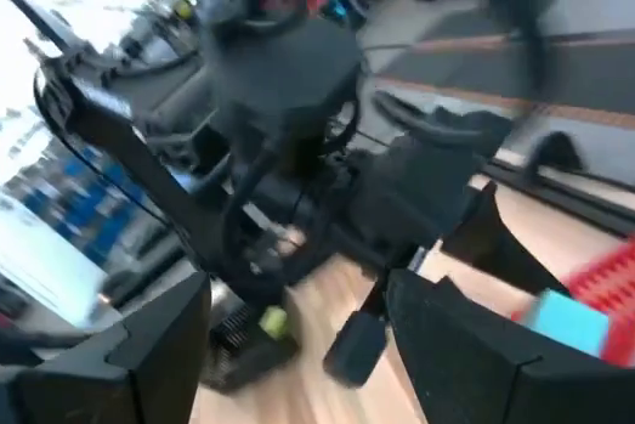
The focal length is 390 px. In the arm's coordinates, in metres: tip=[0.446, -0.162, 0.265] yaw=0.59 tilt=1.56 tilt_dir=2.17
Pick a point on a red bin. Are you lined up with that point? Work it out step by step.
Red bin: pixel (621, 282)
Going straight down, the gripper lands: below the picture
Offset right in the picture ≈ 0.138 m
Offset up in the picture ≈ 0.142 m
Picture right, in the arm's axes = (cos(yaw), sin(yaw)) = (cos(0.59), sin(0.59)) = (0.831, 0.556)
Picture up, in the arm's axes = (-sin(yaw), cos(yaw)) = (-0.556, 0.831)
Move = offset right × picture right + offset up × picture up = 0.138 × (0.831, 0.556) + 0.142 × (-0.556, 0.831) = (0.036, 0.195) m
Goal = tip + move = (0.446, -0.162) + (0.036, 0.195) = (0.482, 0.033) m
Distance to move = √(0.036² + 0.195²) = 0.198 m
Lined up (within 0.02 m)? 0.198 ≥ 0.02, so no
